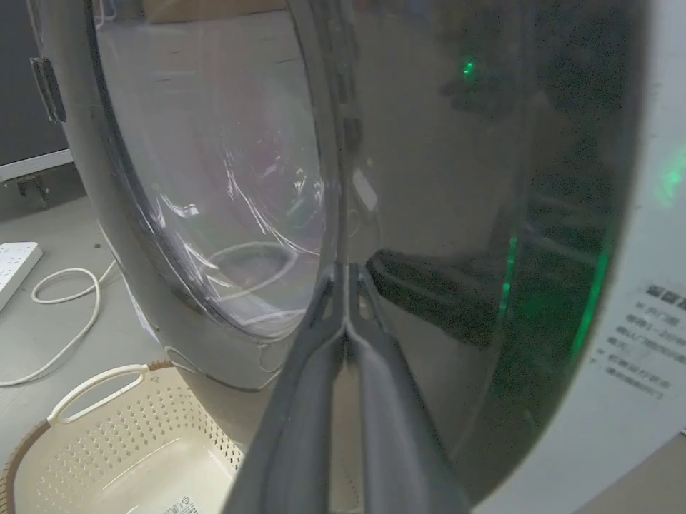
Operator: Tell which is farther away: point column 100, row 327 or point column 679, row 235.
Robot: point column 100, row 327
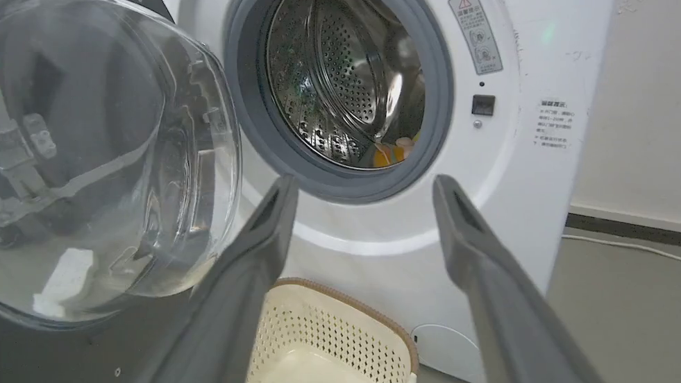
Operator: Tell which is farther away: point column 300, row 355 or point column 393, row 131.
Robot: point column 393, row 131
